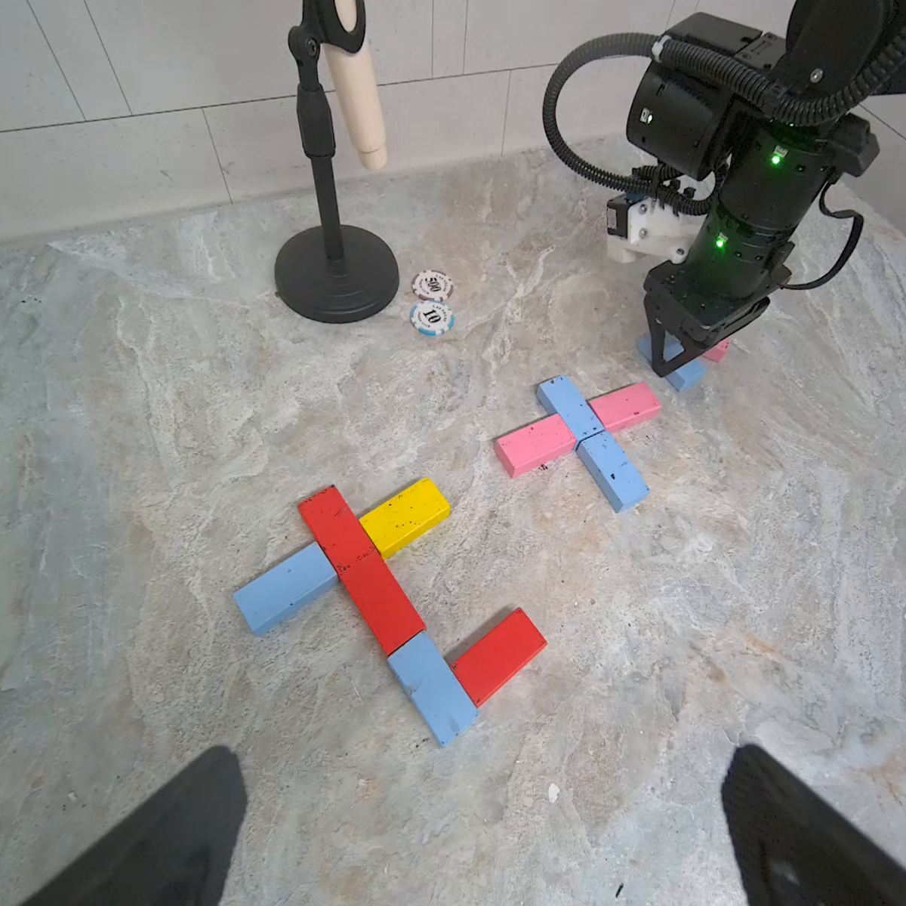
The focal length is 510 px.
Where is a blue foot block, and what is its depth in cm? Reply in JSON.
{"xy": [614, 473], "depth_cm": 40.4}
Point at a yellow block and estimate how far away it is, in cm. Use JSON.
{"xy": [418, 507], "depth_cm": 36.8}
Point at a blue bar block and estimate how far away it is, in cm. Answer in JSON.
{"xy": [559, 398], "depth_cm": 43.2}
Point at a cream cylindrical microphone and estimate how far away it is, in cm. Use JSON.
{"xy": [352, 73], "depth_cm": 37.2}
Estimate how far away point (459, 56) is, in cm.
54.2
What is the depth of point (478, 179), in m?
0.588
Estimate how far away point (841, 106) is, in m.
0.264
